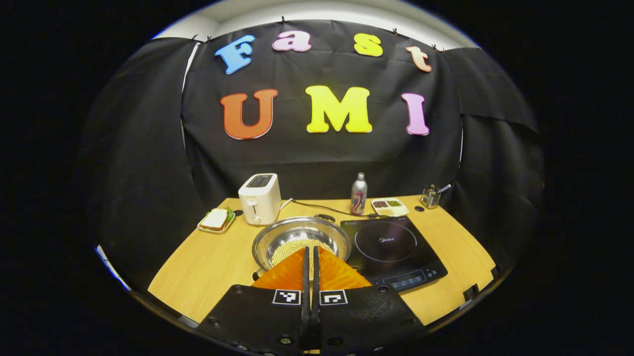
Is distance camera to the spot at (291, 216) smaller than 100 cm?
yes
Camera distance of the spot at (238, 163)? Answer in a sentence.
That's 77.2 cm.
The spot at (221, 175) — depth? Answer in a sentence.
I'd say 78.7 cm.
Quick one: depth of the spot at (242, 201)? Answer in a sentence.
It's about 50.6 cm away.
